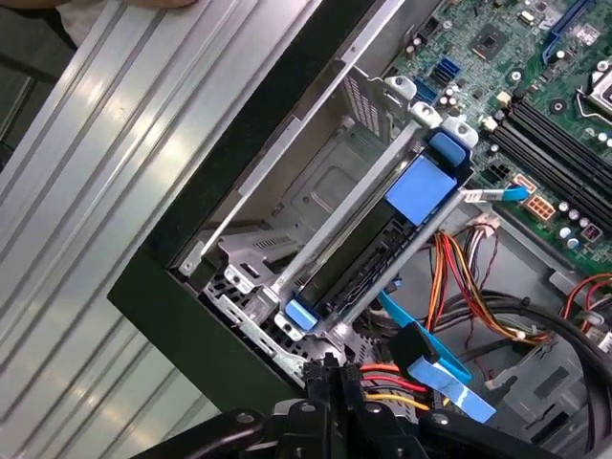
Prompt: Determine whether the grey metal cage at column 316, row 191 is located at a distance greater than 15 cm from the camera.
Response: yes

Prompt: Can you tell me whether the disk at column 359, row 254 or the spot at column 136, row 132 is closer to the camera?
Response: the disk at column 359, row 254

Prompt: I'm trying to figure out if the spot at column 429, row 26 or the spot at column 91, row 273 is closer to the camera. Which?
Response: the spot at column 429, row 26

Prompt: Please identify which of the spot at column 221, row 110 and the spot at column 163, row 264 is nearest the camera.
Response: the spot at column 163, row 264

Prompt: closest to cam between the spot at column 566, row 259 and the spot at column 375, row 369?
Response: the spot at column 375, row 369

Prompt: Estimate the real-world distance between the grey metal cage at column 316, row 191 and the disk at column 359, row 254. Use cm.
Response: 16.4 cm

